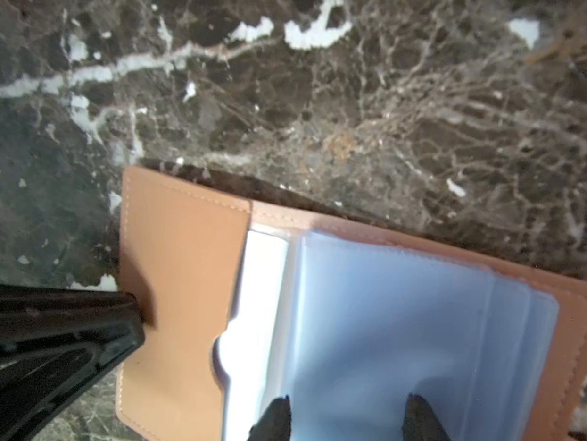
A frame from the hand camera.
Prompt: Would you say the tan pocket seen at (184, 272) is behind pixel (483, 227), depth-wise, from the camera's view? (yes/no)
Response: yes

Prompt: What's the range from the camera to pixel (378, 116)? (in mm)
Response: 92 millimetres

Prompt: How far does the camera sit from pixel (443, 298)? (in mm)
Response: 85 millimetres

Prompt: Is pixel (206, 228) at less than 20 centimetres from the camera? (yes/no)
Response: yes

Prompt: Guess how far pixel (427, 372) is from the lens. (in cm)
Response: 8.7 centimetres

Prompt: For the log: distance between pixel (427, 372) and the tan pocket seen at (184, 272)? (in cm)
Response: 9.2 centimetres

